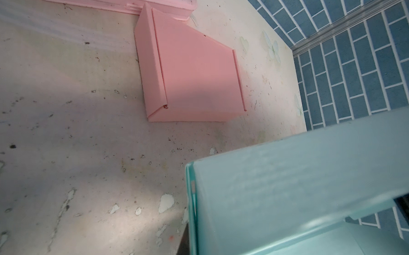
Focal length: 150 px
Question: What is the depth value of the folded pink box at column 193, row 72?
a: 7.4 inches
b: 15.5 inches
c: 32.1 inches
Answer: a

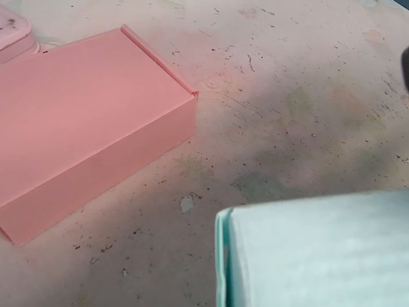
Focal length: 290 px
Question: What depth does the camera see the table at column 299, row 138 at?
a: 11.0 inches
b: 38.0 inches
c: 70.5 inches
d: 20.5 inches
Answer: a

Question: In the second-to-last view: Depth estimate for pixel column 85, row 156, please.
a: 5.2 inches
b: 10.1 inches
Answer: a

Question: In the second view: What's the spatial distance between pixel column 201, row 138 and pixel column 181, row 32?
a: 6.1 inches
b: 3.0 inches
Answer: a

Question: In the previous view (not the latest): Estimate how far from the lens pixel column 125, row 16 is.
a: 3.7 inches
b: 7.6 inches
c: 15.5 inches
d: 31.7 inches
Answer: b

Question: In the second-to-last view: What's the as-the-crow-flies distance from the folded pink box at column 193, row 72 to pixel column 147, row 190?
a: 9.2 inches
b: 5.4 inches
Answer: b

